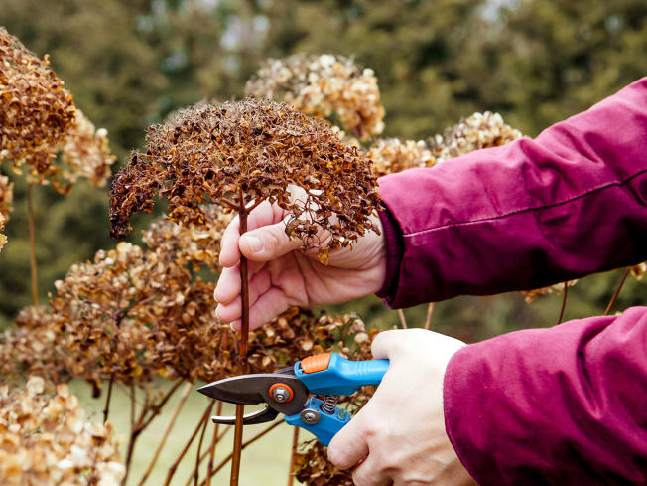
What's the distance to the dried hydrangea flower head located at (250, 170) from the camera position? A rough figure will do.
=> It's roughly 74cm from the lens.
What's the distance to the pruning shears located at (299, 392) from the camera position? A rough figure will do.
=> It's roughly 84cm from the lens.
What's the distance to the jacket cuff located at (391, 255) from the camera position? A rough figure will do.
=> It's roughly 94cm from the lens.
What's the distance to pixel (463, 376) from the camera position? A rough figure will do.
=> It's roughly 76cm from the lens.
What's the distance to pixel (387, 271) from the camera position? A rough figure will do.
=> It's roughly 96cm from the lens.
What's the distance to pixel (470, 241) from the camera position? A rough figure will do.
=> It's roughly 94cm from the lens.
